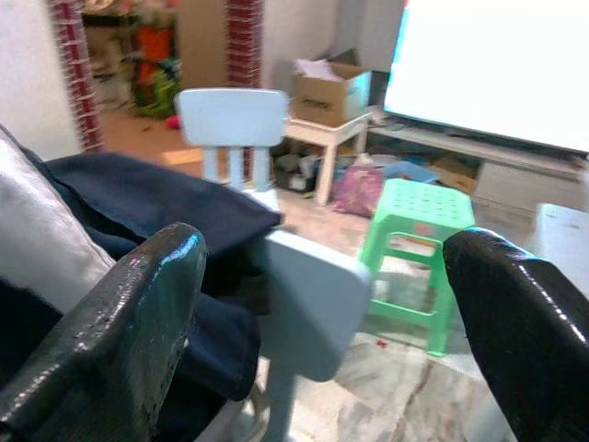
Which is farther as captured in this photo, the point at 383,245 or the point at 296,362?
the point at 383,245

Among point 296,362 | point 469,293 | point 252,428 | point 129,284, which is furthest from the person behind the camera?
point 296,362

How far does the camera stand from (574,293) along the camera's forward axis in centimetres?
6.4

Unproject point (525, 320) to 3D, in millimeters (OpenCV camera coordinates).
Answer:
(43, 19, 69)

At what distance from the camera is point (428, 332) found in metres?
1.176

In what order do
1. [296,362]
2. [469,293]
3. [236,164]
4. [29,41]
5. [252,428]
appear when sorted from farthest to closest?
[236,164]
[29,41]
[296,362]
[252,428]
[469,293]

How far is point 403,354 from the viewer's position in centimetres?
109.9

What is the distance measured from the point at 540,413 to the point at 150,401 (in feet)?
0.241

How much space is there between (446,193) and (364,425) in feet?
2.213

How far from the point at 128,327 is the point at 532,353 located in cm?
7.1

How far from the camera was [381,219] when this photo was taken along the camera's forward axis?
1010 mm

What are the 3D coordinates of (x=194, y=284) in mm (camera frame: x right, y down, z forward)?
(-25, 17, 93)

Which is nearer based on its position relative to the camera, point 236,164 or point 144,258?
point 144,258

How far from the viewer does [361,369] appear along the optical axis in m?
1.046

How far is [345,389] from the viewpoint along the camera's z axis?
0.994 metres

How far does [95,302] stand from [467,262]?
79 millimetres

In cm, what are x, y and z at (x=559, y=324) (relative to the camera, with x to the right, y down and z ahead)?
(4.4, 1.8, 6.2)

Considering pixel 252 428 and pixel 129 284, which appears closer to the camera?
pixel 129 284

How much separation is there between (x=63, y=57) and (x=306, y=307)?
1029 mm

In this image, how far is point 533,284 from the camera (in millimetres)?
68

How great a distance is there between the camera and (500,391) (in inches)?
3.09

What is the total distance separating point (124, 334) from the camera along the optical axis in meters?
0.061

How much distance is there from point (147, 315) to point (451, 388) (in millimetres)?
1147
